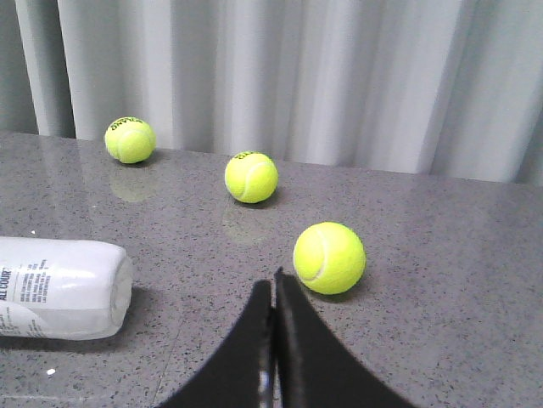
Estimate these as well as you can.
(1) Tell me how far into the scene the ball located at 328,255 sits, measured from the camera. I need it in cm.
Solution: approximately 37 centimetres
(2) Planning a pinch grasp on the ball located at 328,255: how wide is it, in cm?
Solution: approximately 7 centimetres
